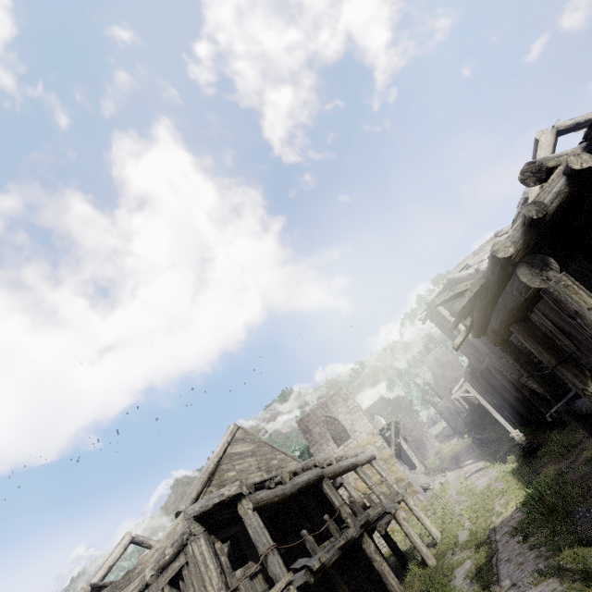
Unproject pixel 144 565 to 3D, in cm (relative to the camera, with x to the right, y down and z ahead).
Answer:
(-496, 884, 970)

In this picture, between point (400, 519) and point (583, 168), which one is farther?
point (400, 519)

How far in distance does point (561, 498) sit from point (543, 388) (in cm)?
432

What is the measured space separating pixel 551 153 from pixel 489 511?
47.7ft

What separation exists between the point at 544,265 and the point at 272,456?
14.2m

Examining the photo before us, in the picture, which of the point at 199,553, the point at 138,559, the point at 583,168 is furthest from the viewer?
the point at 138,559

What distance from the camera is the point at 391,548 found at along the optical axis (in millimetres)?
15711

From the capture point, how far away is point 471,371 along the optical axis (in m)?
26.1

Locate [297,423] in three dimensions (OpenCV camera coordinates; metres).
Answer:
(0.14, 12.60, 29.31)

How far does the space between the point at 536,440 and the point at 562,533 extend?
45.9 ft

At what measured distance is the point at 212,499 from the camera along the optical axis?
9070 mm

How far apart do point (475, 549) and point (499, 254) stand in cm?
1135

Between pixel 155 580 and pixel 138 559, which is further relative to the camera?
pixel 138 559

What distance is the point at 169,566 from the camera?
9188mm

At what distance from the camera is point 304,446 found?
36062 millimetres

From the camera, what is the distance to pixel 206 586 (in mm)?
8094

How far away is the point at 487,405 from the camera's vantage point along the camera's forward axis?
1878cm

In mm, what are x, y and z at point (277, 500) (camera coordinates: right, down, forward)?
(-602, 6505, 9398)

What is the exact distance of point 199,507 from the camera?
9.21 metres

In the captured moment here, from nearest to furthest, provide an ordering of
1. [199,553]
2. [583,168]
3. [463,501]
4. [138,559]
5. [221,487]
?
[583,168], [199,553], [221,487], [463,501], [138,559]

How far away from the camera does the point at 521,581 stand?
21.8ft

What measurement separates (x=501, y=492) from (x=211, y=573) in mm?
13610

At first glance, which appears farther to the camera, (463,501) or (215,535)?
(463,501)
